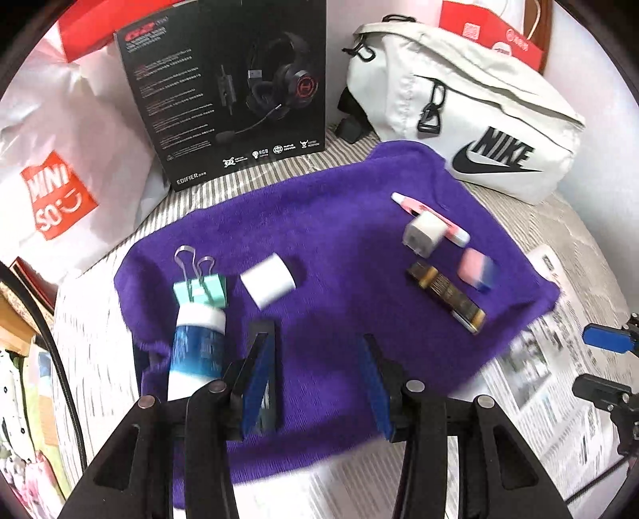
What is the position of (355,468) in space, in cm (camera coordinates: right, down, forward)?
(2.7, 13.0, 12.8)

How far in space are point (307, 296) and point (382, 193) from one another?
0.138 m

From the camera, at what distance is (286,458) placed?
0.127m

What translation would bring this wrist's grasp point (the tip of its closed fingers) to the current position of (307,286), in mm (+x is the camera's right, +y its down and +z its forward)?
(-6, -27, 63)

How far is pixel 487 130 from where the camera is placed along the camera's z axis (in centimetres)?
19.4

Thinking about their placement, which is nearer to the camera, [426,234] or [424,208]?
[426,234]

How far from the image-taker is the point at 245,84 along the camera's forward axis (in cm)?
18.9

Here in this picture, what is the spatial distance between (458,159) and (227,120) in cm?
27.3

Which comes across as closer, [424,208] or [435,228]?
[435,228]

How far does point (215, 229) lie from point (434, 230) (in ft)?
0.629

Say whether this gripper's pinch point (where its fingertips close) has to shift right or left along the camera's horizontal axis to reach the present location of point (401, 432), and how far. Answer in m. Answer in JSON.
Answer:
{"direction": "right", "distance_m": 0.027}

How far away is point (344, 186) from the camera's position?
0.228 metres

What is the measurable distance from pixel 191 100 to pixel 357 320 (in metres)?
0.268

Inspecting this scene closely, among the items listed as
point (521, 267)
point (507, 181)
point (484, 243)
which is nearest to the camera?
point (521, 267)

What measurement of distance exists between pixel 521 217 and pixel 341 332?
30.3cm

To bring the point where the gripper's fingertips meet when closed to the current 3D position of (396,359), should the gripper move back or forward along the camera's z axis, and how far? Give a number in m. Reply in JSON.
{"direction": "forward", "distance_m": 0.031}

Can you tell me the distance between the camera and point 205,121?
0.209 m

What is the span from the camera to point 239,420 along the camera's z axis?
0.217 feet

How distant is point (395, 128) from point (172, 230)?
0.265 meters

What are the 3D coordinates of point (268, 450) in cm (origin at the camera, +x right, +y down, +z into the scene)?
(-3.1, 11.4, 13.0)

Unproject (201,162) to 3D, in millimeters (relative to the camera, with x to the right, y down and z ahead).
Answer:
(-138, -139, 250)

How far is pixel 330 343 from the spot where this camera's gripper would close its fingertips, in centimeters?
4.3

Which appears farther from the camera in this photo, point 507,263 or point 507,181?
point 507,181

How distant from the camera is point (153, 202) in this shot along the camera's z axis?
24.6 centimetres

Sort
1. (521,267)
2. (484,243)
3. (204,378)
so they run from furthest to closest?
(484,243)
(521,267)
(204,378)

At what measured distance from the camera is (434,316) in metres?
0.177

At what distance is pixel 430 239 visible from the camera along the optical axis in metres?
0.185
